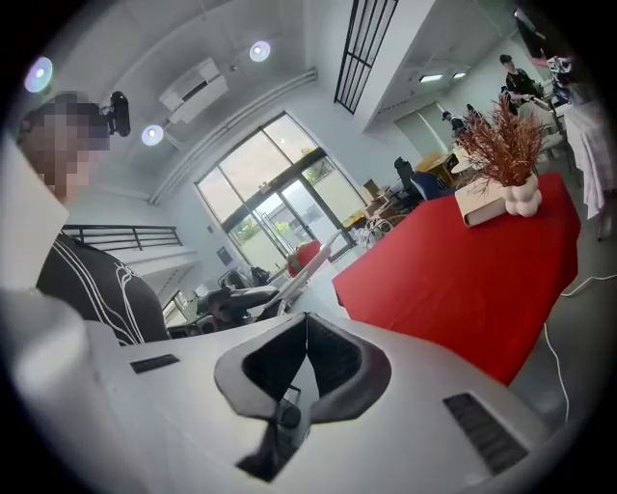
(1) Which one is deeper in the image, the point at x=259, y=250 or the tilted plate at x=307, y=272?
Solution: The point at x=259, y=250
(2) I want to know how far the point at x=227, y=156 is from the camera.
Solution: 3.53 meters
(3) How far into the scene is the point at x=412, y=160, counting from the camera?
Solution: 3.21 meters
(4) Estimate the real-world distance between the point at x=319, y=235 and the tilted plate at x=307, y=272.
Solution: 3.57 meters
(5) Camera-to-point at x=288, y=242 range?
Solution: 3.72 meters
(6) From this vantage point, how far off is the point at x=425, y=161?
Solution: 3.01 meters
